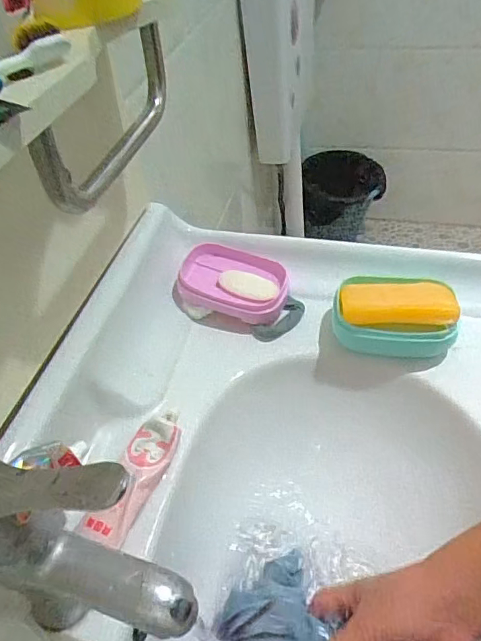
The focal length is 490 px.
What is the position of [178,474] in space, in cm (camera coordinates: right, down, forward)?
(-6.3, 15.7, 49.3)

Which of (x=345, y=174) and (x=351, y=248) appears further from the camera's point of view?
(x=345, y=174)

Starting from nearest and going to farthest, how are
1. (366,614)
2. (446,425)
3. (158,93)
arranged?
(366,614) → (158,93) → (446,425)

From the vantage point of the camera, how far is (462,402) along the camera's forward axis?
0.482m

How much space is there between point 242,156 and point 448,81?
0.705m

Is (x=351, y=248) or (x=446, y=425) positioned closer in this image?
(x=446, y=425)

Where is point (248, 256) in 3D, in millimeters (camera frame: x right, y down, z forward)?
(9, -74, 560)

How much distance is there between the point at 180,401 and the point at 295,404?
0.120m

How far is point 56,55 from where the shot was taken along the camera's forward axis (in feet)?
0.822

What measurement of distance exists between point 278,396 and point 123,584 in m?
0.267

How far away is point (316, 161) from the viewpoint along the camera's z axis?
1.491 metres

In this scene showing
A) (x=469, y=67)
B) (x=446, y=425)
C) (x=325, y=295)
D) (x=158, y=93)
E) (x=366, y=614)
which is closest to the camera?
(x=366, y=614)

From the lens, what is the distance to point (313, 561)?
0.474 metres

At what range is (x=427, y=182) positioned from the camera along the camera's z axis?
1.604 m

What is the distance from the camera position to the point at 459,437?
476mm

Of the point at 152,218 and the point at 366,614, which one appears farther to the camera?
the point at 152,218

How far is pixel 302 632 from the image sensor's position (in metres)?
0.377

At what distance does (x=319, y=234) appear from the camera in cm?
159.9

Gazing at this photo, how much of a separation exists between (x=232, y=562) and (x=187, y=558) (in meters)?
0.044

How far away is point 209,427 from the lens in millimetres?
501

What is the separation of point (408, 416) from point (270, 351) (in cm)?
15.4

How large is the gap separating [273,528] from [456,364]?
25.0 cm

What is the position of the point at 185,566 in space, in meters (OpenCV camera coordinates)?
(-0.053, 0.236, 0.465)
